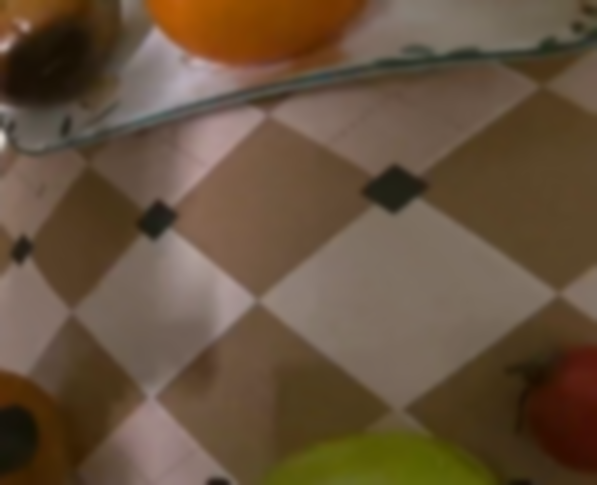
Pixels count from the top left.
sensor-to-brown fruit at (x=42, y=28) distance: 13.8 centimeters
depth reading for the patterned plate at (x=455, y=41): 11.9 centimeters
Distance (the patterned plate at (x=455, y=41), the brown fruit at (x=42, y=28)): 12.1 centimeters
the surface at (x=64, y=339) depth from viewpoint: 17.3 centimeters
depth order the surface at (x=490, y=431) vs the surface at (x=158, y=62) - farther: the surface at (x=158, y=62)
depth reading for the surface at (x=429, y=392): 11.5 centimeters
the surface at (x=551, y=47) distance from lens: 10.5 centimeters
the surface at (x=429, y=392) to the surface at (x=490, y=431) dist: 1.7 centimeters
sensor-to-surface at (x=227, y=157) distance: 15.7 centimeters
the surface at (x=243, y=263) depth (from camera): 14.5 centimeters
